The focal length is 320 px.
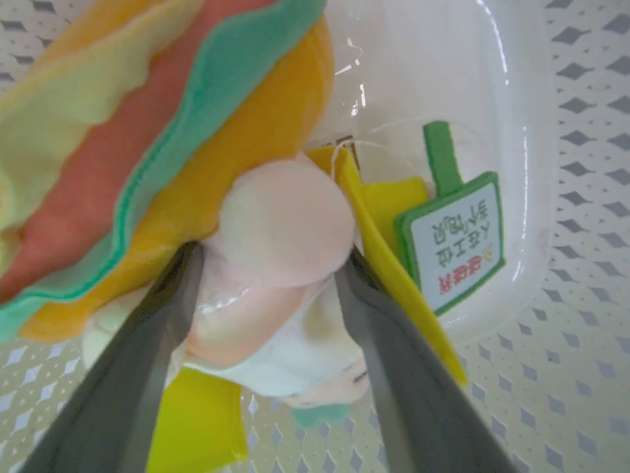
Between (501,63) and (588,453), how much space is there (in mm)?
148

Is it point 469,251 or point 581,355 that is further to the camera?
point 581,355

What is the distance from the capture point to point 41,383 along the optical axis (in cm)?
13.9

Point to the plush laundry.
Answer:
(121, 165)

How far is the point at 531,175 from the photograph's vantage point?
14.4 cm

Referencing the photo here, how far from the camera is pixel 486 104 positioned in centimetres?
13.6

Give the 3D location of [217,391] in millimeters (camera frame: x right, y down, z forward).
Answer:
(-37, 58, 116)

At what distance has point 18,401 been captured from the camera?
0.418 ft

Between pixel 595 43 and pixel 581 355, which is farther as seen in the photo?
pixel 581 355

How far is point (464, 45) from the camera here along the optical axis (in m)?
0.126

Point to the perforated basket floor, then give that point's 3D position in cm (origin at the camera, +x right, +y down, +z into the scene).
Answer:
(613, 196), at (10.7, -1.4, 12.3)

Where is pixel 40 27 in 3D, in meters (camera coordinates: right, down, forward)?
(-0.100, -0.077, 0.099)

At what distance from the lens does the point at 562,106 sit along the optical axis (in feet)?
0.410

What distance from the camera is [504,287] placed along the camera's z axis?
0.549 ft

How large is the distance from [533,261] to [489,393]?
2.54 inches

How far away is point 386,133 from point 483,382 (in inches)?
5.00

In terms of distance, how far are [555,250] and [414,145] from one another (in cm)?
7.5

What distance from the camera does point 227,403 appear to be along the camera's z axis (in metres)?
0.117

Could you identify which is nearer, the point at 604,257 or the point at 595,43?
the point at 595,43
